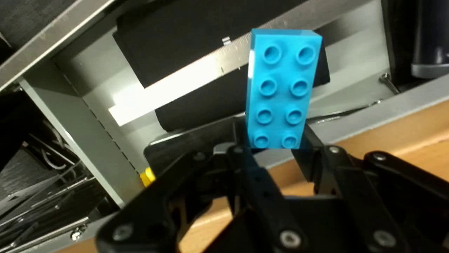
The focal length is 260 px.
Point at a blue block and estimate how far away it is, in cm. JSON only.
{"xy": [284, 52], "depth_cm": 13.0}
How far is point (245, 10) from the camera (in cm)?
27.6
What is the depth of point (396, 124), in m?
0.15
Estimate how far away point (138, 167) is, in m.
0.42
